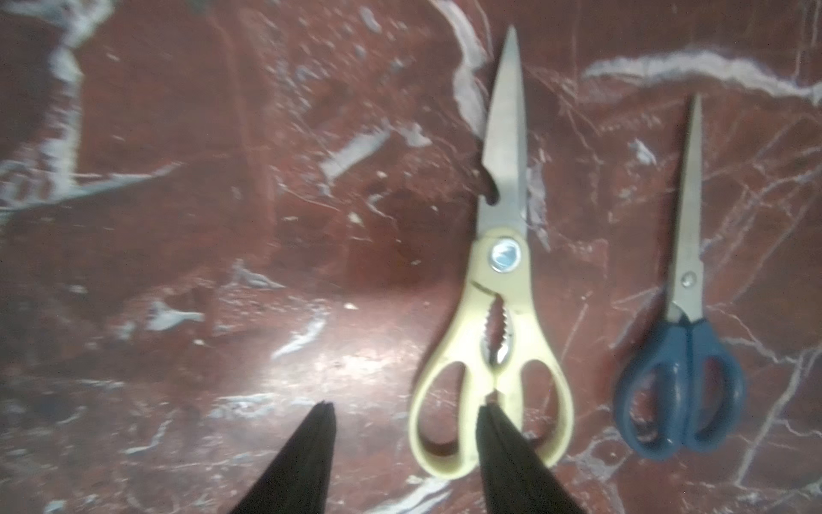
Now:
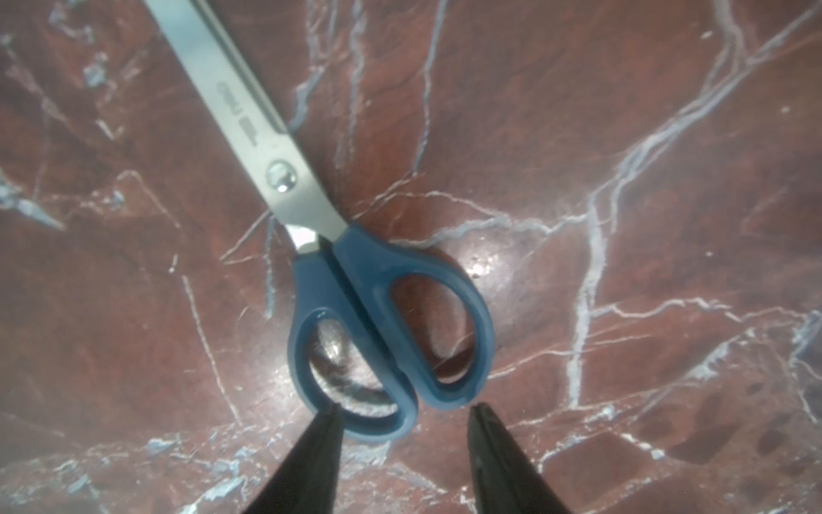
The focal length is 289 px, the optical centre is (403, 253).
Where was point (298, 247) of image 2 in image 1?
[668, 317]
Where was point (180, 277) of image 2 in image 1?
[584, 303]
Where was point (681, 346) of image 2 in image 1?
[810, 465]
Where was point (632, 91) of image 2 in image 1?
out of view
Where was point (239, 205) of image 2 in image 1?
[642, 280]
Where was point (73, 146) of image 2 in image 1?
[589, 216]
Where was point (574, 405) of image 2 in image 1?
[737, 483]
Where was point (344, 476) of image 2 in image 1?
[574, 481]
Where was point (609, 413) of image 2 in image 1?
[753, 497]
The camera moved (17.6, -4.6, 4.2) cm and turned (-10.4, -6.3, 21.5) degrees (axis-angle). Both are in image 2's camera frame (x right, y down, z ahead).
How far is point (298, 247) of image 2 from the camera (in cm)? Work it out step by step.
Same point in image 1: (668, 317)
Lens distortion: small
With the camera's turn undone = (668, 317) rotated by (10.4, 6.3, -21.5) degrees = (731, 149)
Disparity in x = 731 - 298 = 433 px
Pixels from centre = 731 - 403 = 328 px
Depth = (focal length * move right - pixels from centre * move ahead) / disparity = (289 * 17.6 - 328 * 4.2) / 433 = (5086.4 - 1377.6) / 433 = 3708.8 / 433 = 8.6 cm
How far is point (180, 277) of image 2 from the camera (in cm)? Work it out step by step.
Same point in image 1: (584, 303)
Lens distortion: small
With the camera's turn undone = (584, 303) rotated by (10.4, 6.3, -21.5) degrees = (629, 171)
Disparity in x = 629 - 180 = 449 px
Pixels from centre = 629 - 403 = 226 px
Depth = (focal length * move right - pixels from centre * move ahead) / disparity = (289 * 17.6 - 226 * 4.2) / 449 = (5086.4 - 949.2) / 449 = 4137.2 / 449 = 9.2 cm
